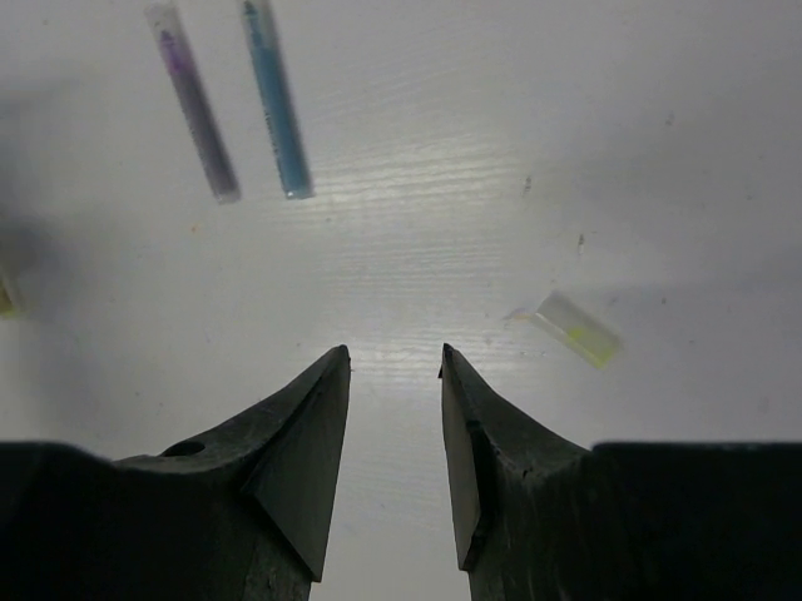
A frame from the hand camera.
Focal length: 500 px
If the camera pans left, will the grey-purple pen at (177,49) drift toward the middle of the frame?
yes
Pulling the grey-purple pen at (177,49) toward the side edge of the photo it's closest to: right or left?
left
